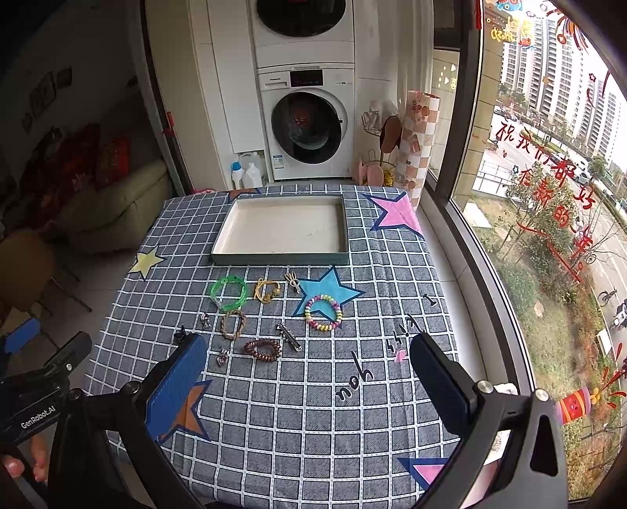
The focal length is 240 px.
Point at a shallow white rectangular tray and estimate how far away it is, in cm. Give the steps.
Position in the image: (269, 230)
Endpoints: (220, 230), (347, 229)
Size in pixels = sqrt((347 - 220)**2 + (230 - 229)**2) = 127 px
Physical size ~ 30.4 cm
Distance from the camera = focal length * physical size / size in pixels = 240 * 30.4 / 127 = 57.4 cm
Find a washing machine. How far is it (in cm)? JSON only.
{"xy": [308, 105], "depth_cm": 117.1}
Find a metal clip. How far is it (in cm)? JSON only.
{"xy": [284, 331], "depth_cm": 39.6}
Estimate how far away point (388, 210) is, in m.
0.599
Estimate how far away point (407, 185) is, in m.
1.181
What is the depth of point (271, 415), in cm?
31.1
